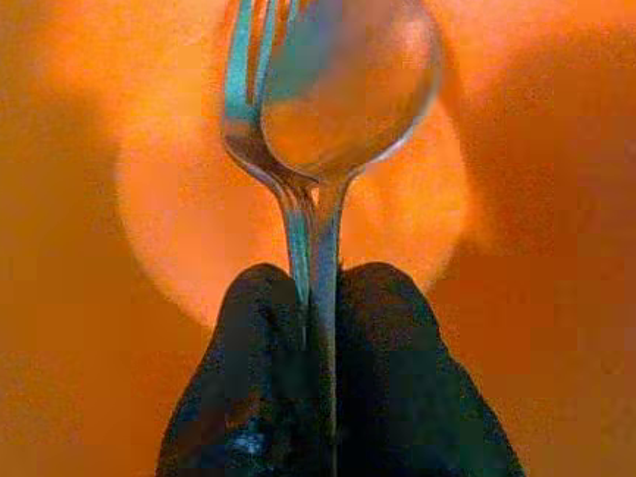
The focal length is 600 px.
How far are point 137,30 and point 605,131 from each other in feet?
0.344

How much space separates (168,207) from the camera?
5.43 inches

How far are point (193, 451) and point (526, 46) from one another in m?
0.115

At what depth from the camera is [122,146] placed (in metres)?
0.137

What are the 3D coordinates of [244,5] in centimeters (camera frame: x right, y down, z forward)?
(-1.7, -5.4, 13.5)

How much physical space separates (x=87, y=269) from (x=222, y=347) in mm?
66

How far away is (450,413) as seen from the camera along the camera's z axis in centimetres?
6.5

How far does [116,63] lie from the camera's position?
134mm

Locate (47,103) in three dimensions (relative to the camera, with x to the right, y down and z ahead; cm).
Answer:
(-5.9, -3.0, 12.6)

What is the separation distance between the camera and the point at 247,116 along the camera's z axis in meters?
0.134

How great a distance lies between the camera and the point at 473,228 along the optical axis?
138 mm

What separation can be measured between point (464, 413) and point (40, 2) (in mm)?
115

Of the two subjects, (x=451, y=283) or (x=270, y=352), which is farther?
(x=451, y=283)

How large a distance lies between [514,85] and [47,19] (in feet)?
0.339

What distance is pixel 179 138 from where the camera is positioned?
13.9cm

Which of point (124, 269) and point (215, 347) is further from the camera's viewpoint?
point (124, 269)

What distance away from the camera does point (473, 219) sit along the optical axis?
139 mm

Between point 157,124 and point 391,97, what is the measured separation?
0.055 metres

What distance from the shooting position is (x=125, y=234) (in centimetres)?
13.5

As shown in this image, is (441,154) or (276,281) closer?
(276,281)

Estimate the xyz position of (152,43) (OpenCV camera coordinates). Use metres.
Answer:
(-0.039, -0.045, 0.135)
